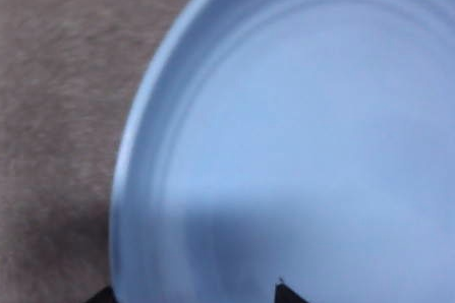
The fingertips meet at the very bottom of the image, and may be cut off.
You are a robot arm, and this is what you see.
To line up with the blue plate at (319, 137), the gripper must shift right.
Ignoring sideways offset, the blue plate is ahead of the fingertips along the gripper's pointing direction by five centimetres.
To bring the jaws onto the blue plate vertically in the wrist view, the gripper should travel three centimetres up.
